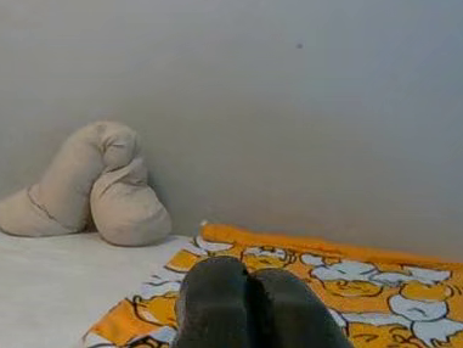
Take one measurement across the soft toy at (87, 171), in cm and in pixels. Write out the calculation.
True size ≈ 27.5 cm
Endpoints: (82, 230), (92, 125)
Size in pixels = √((92 − 82)² + (230 − 125)²) = 105 px
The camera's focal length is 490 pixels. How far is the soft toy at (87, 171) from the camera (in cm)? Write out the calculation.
Distance from the camera = focal length × true size / size in pixels = 490 × 27.5 / 105 = 128.3 cm
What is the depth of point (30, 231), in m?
1.23
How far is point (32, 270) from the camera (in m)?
1.01
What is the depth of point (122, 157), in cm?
120.6
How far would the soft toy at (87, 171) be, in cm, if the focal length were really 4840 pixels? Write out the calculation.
Distance from the camera = focal length × true size / size in pixels = 4840 × 27.5 / 105 = 1267.6 cm
